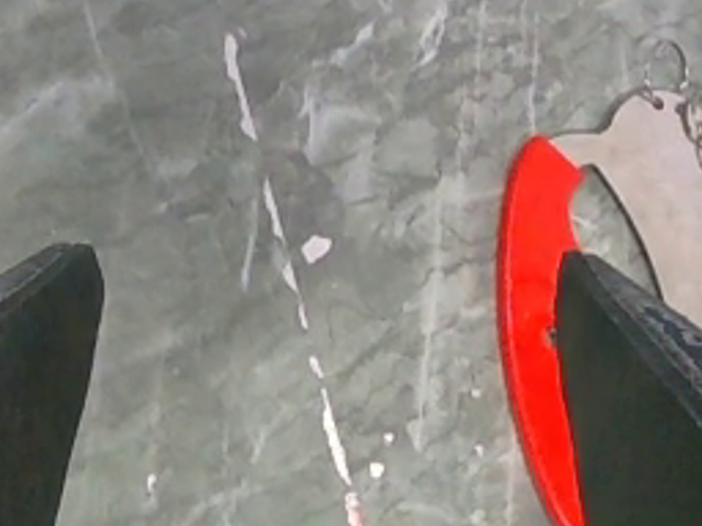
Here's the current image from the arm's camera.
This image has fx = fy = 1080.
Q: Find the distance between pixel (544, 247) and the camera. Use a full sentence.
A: From where the picture was taken, pixel (544, 247) is about 0.314 m away.
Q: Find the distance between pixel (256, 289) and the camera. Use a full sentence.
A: From where the picture was taken, pixel (256, 289) is about 0.284 m away.
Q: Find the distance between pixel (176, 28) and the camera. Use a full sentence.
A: From where the picture was taken, pixel (176, 28) is about 0.288 m away.
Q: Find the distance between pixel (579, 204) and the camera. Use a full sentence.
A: From where the picture was taken, pixel (579, 204) is about 0.325 m away.
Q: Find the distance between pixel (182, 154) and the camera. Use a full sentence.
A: From where the picture was taken, pixel (182, 154) is about 0.282 m away.
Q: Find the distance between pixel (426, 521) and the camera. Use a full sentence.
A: From where the picture was taken, pixel (426, 521) is about 0.290 m away.
